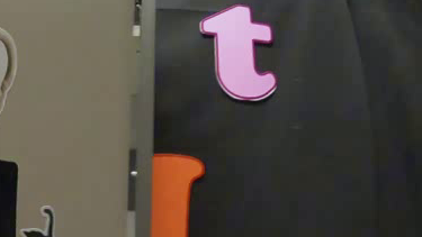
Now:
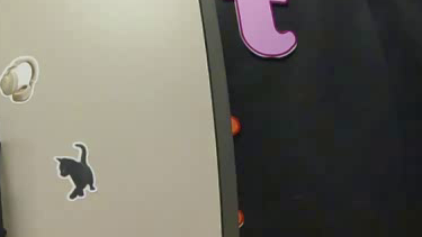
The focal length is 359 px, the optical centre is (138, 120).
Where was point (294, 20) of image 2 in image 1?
[276, 61]
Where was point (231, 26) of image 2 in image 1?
[205, 64]
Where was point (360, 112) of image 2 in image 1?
[337, 163]
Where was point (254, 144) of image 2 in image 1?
[217, 191]
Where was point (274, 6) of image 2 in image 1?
[256, 45]
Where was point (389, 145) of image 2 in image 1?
[365, 199]
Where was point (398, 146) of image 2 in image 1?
[375, 200]
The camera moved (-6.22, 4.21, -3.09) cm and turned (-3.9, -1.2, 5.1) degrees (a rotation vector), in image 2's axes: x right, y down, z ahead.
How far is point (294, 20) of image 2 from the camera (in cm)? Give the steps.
Same point in image 1: (276, 61)
Lens distortion: too large to triangulate
Depth by eye: about 81.3 cm
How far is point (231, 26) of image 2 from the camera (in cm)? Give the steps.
Same point in image 1: (205, 64)
Lens distortion: too large to triangulate
Depth by eye: about 82.5 cm
